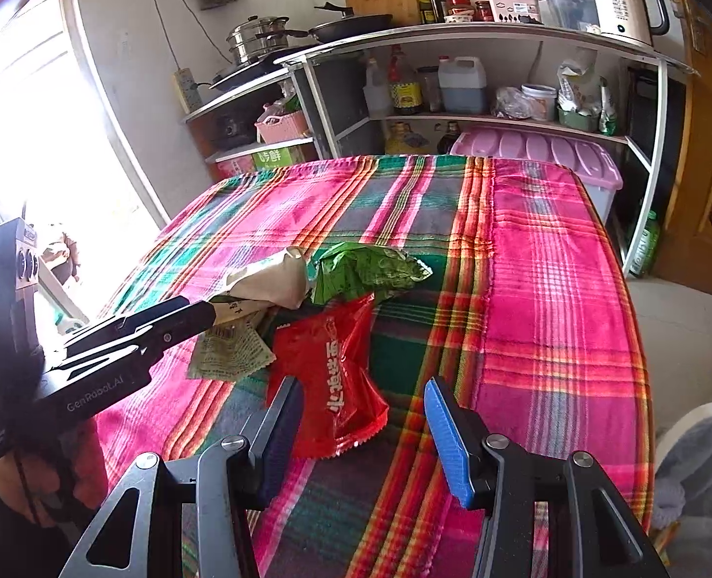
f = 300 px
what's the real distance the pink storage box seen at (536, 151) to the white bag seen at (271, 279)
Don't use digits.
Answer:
thirty-six inches
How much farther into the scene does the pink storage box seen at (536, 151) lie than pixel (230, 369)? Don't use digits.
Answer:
twenty-two inches
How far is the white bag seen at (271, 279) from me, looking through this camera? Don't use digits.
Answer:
seven inches
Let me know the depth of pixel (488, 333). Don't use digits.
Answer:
six inches
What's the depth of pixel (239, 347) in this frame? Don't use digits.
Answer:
seven inches
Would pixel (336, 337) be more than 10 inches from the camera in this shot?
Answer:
no
